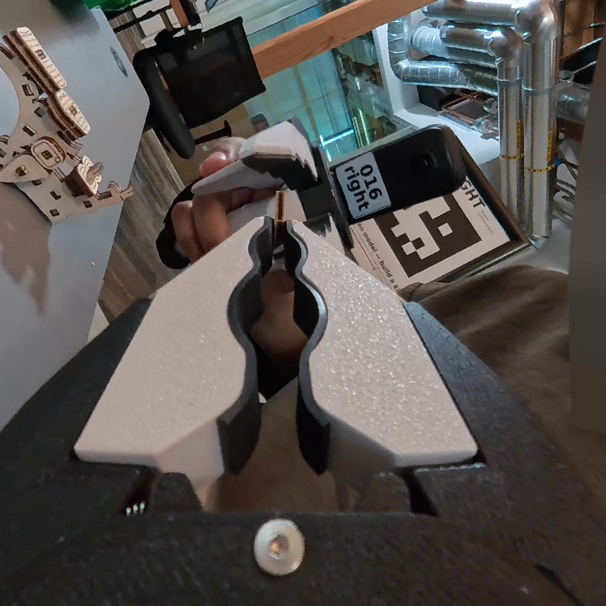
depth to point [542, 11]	2.09m
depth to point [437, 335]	0.09m
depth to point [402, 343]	0.09m
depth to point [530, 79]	2.35m
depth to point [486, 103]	3.26m
